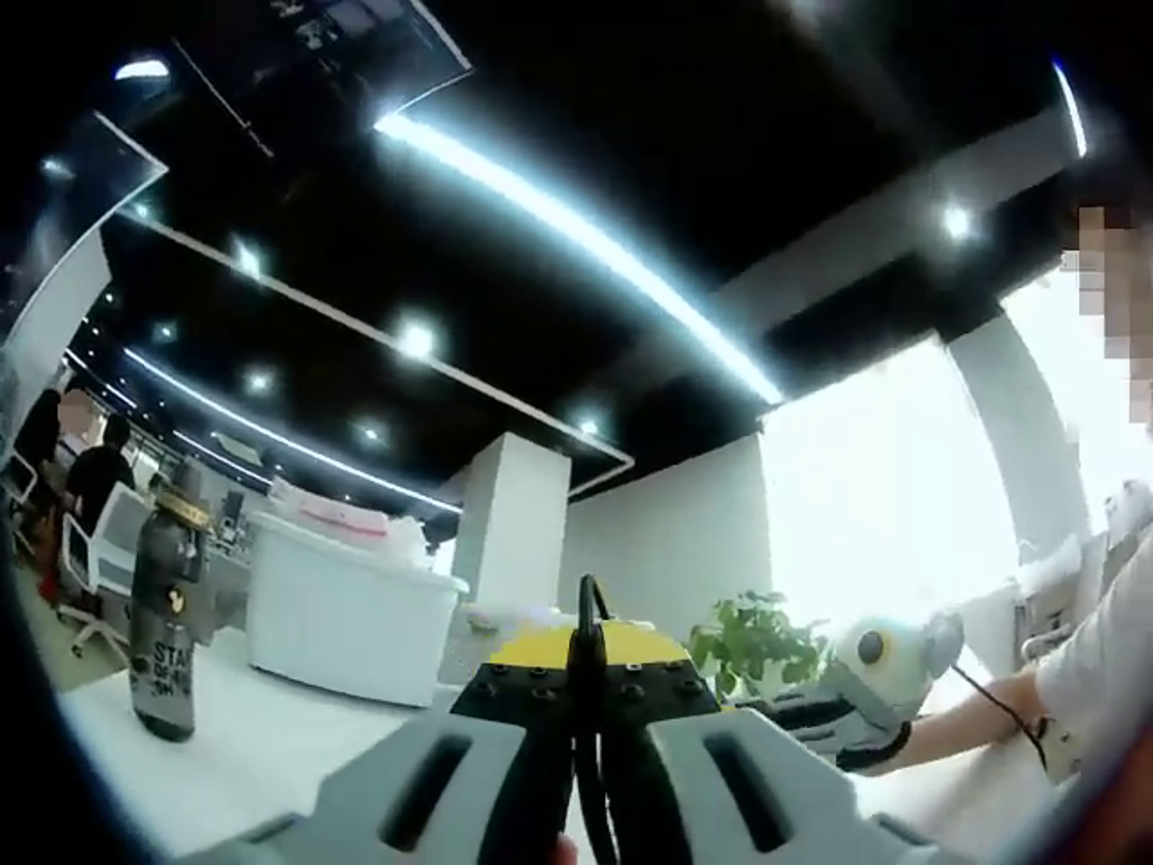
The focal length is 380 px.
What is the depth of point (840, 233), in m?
1.711
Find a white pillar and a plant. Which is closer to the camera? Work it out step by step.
White pillar: at (510, 539), depth: about 297.4 cm
Plant: at (750, 638), depth: about 81.6 cm
Compare the depths: 81.6 < 297.4
Closer: plant
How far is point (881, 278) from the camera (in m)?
1.864
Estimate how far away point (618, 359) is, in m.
2.903
